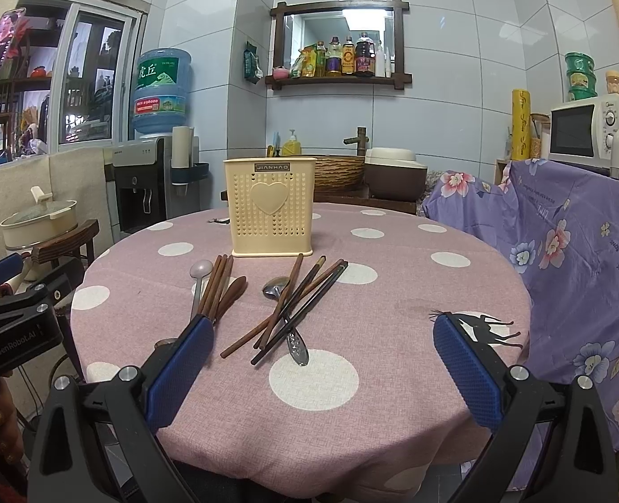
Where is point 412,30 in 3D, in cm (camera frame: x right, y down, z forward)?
(52.7, -116.0, 101.7)

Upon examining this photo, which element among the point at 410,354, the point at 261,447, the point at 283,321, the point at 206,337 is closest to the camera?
the point at 206,337

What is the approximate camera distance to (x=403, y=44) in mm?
1048

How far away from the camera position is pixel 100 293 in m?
0.297

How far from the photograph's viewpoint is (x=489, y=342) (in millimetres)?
222

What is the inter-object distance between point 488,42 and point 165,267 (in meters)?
1.718

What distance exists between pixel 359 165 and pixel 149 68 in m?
0.993

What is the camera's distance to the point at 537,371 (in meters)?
0.489

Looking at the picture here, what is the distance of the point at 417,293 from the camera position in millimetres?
327

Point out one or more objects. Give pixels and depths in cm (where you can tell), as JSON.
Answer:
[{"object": "round pink polka-dot table", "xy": [412, 271], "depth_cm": 38.8}, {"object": "microwave", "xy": [586, 130]}, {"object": "wooden spoon", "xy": [232, 292], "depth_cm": 31.2}, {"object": "cream perforated utensil holder", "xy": [271, 208], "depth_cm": 41.3}, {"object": "purple floral cloth", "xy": [590, 253]}]

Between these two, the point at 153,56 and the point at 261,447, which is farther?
the point at 153,56

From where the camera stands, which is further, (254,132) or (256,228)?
(254,132)

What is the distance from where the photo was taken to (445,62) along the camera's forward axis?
1.041m

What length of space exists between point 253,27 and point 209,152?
712 millimetres

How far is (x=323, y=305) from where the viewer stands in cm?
30.7

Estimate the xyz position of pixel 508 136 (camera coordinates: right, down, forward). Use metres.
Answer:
(1.051, -0.597, 1.078)

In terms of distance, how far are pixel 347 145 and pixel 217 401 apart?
1.367 meters

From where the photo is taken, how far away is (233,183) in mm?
393
